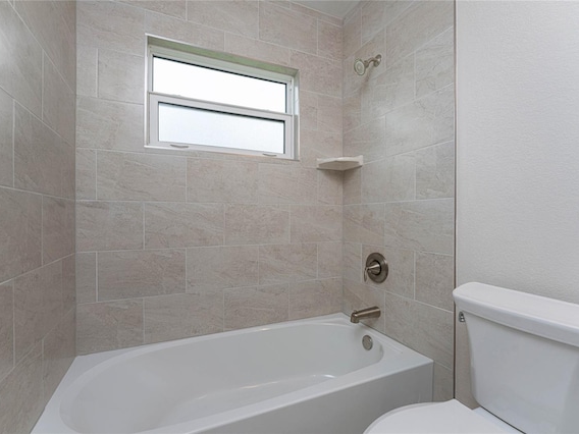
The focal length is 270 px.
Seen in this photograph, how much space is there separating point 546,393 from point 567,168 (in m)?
0.65

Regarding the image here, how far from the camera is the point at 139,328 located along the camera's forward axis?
140 centimetres

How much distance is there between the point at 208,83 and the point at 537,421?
6.64 ft

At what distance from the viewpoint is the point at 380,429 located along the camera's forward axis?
0.76 metres

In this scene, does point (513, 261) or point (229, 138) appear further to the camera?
point (229, 138)

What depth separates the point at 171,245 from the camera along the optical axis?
4.75 ft

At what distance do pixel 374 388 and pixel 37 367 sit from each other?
1.23 meters

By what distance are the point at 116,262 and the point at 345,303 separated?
4.62ft

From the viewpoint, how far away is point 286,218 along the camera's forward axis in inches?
67.0

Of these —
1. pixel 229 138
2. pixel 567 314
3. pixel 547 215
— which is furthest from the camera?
pixel 229 138

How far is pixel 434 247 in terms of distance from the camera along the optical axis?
123cm

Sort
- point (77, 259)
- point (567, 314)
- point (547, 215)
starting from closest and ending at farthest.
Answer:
point (567, 314), point (547, 215), point (77, 259)

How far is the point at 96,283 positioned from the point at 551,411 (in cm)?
177

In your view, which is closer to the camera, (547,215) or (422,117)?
(547,215)

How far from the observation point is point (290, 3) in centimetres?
169

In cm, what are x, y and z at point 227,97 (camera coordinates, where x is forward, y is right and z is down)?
(167, -39, -75)

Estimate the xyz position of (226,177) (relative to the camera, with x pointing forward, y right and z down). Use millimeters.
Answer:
(1551, -367, -229)

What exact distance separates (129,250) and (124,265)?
81 millimetres

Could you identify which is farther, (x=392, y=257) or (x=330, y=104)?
(x=330, y=104)

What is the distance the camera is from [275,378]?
1.60m

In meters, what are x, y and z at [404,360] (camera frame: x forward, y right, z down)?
(1.24, 0.54, 0.67)

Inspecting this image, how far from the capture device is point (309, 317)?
1.78 m

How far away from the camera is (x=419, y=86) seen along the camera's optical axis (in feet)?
4.27
